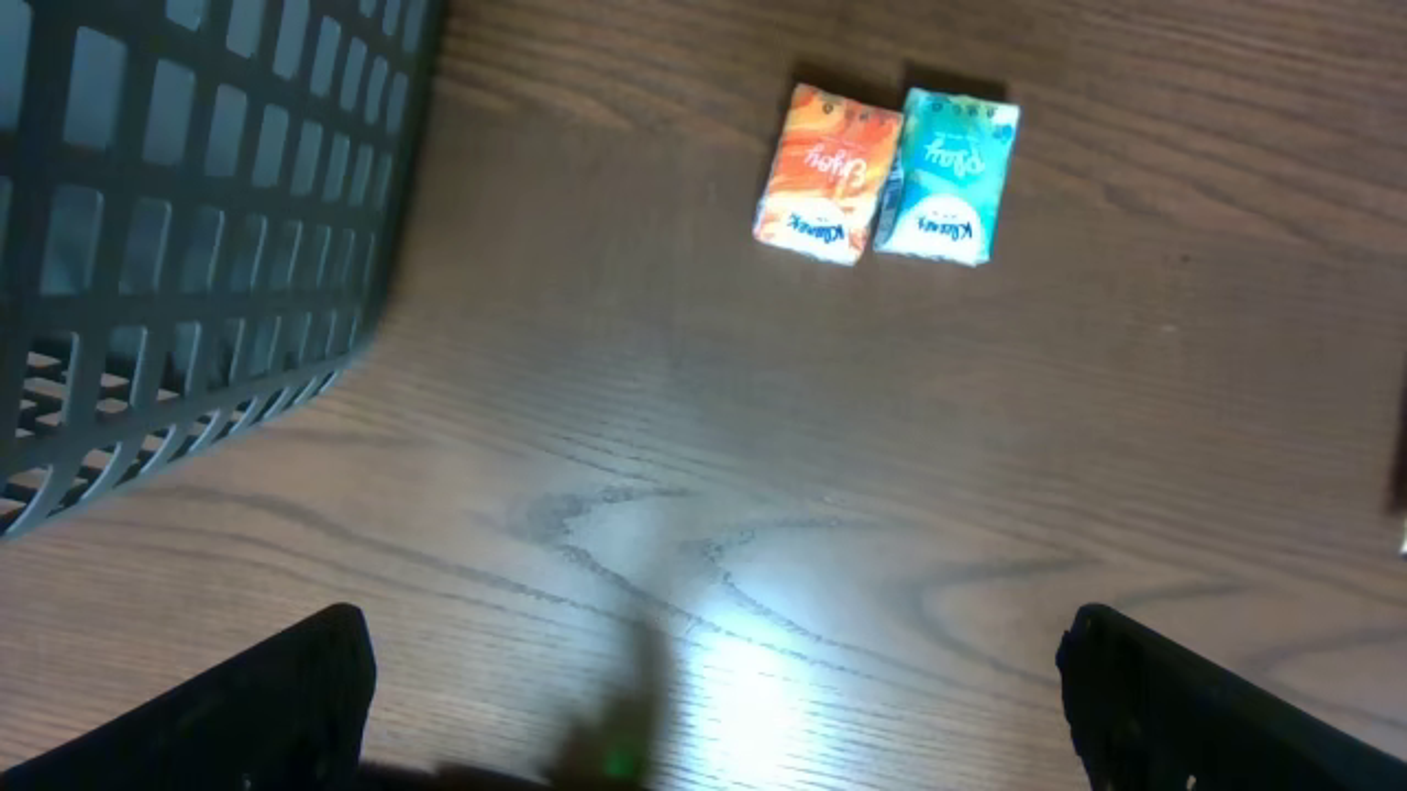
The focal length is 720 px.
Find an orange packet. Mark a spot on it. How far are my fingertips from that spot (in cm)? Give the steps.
Where the fingertips would meet: pixel (703, 649), depth: about 9.5 cm
Orange packet: pixel (838, 143), depth: about 33.0 cm
Ahead = object depth - fingertip depth = 33.0 - 9.5 = 23.5 cm
Right of the fingertips: about 6.0 cm
Down from the fingertips: about -15.1 cm
Distance = sqrt(ahead^2 + right^2 + down^2) = sqrt(23.5^2 + 6.0^2 + (-15.1)^2) = 28.6 cm
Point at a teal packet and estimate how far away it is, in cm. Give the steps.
Position in the image: (946, 183)
Edge pixels: (930, 257), (963, 98)
Size in pixels = sqrt((963 - 930)^2 + (257 - 98)^2) = 162 px
True size: about 7.3 cm
Depth = focal length * true size / size in pixels = 720 * 7.3 / 162 = 32.4 cm
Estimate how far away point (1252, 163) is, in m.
0.35
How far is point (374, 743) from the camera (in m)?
0.42
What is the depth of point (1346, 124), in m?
0.35
